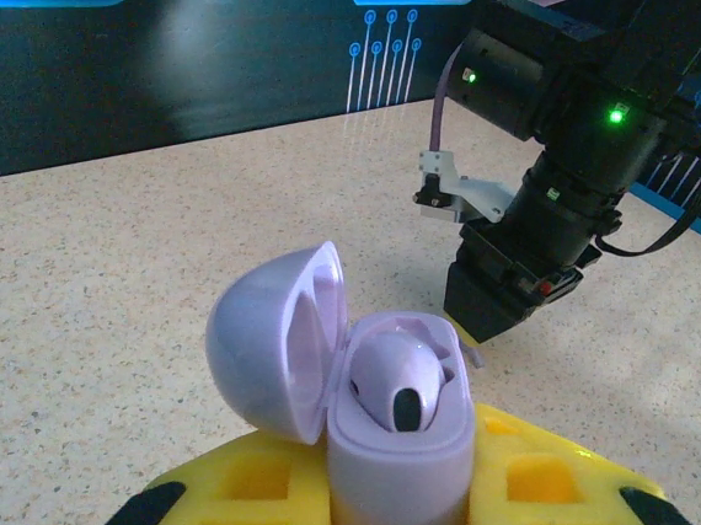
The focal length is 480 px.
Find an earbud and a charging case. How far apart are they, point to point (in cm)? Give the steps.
Earbud: at (397, 378), depth ≈ 6.1 cm
Charging case: at (279, 341), depth ≈ 5.7 cm
Gap in the image plane ≈ 1.5 cm
Depth gap = 6.1 - 5.7 = 0.4 cm
Straight-line distance = √(gap in the image plane² + depth gap²) = √(1.5² + 0.4²) = 1.6 cm
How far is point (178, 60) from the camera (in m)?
0.48
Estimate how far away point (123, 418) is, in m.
0.29
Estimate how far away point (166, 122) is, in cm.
51.2
